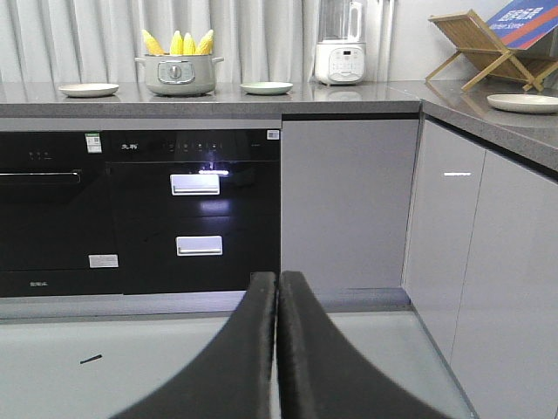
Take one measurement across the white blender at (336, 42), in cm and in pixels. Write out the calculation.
Physical span ≈ 18.8 cm
Opposite edges: (318, 42), (365, 42)
Apparent span = 365 - 318 = 47 px
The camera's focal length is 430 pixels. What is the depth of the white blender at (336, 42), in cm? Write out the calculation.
Depth = focal length × physical span / apparent span = 430 × 18.8 / 47 = 172.0 cm
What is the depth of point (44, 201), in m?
1.490
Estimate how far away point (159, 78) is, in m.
1.453
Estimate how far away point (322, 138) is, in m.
1.453
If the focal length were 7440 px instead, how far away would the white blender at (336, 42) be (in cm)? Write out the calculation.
Depth = focal length × physical span / apparent span = 7440 × 18.8 / 47 = 2976.0 cm
